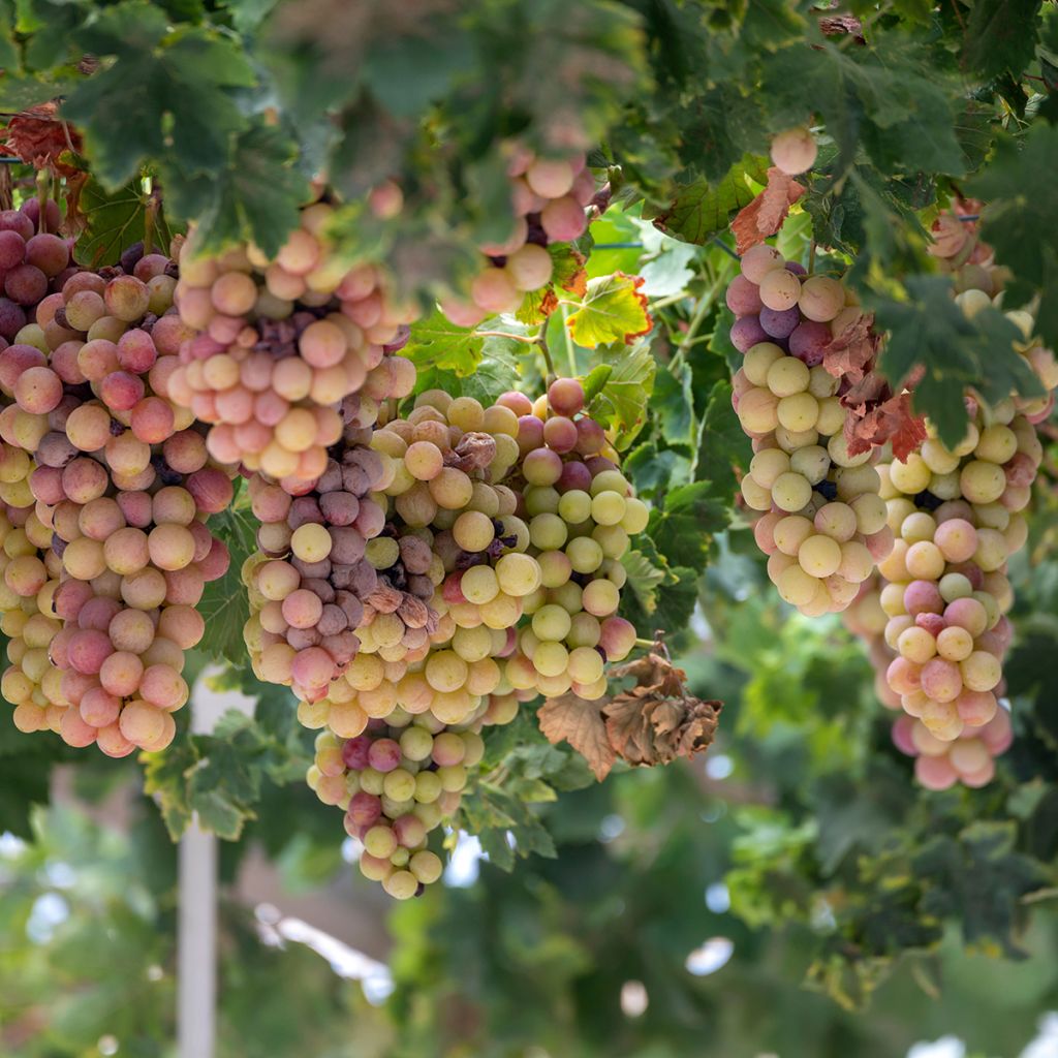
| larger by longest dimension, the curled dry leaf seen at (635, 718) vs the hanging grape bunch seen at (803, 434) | The hanging grape bunch |
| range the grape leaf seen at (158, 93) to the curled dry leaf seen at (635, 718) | 444 millimetres |
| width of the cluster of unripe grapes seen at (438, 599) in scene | 208 millimetres |
